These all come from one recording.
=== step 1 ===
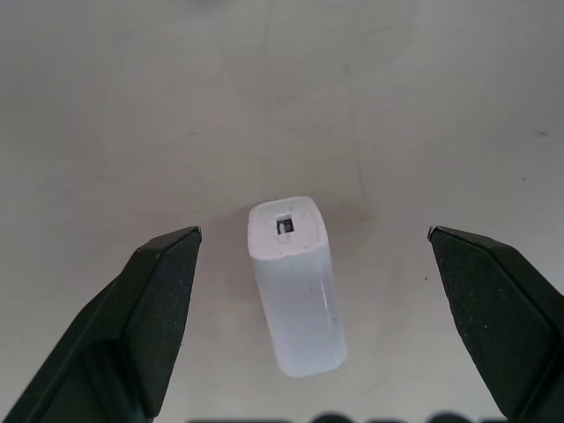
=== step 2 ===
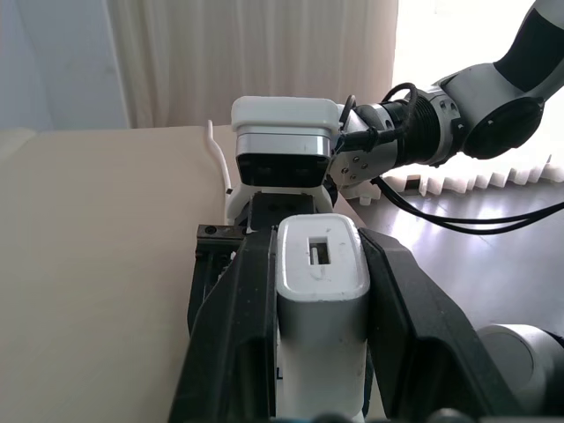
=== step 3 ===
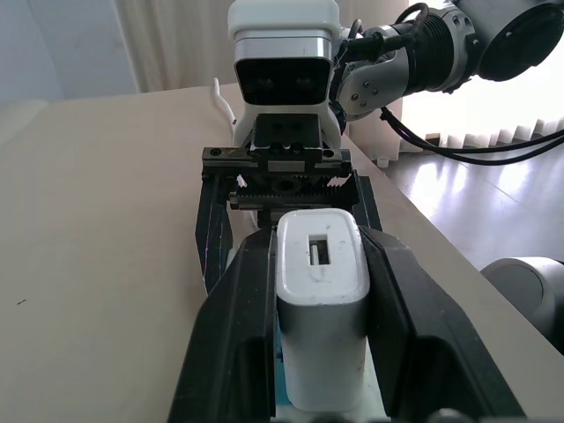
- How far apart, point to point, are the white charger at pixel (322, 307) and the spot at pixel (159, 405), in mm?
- The straight-line distance between the white charger at pixel (322, 307) and the spot at pixel (159, 405) is 102 mm.
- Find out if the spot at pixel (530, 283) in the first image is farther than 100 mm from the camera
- no
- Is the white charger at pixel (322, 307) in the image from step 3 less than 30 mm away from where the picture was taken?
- no
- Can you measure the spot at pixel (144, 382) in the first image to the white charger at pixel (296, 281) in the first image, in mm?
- Measured point to point, the spot at pixel (144, 382) in the first image and the white charger at pixel (296, 281) in the first image are 44 mm apart.
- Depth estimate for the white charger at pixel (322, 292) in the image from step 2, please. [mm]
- The white charger at pixel (322, 292) in the image from step 2 is at a depth of 76 mm.
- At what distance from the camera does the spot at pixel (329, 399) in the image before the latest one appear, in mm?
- From where the picture was taken, the spot at pixel (329, 399) in the image before the latest one is about 92 mm away.
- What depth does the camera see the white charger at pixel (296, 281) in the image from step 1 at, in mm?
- Measured from the camera, the white charger at pixel (296, 281) in the image from step 1 is 93 mm away.
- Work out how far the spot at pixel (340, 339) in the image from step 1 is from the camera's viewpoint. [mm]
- The spot at pixel (340, 339) in the image from step 1 lies at roughly 105 mm from the camera.
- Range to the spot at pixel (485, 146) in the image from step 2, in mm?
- Relative to the camera, the spot at pixel (485, 146) in the image from step 2 sits at a depth of 287 mm.
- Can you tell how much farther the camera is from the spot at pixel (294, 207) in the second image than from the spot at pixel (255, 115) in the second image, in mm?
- The spot at pixel (294, 207) in the second image is farther from the camera than the spot at pixel (255, 115) in the second image by 48 mm.
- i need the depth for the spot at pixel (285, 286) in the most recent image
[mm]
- From where the picture was taken, the spot at pixel (285, 286) in the most recent image is about 78 mm away.
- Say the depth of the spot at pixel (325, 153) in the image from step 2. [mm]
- The z-distance from the camera to the spot at pixel (325, 153) in the image from step 2 is 150 mm.
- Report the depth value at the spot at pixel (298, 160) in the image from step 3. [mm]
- The spot at pixel (298, 160) in the image from step 3 appears at a camera distance of 169 mm.
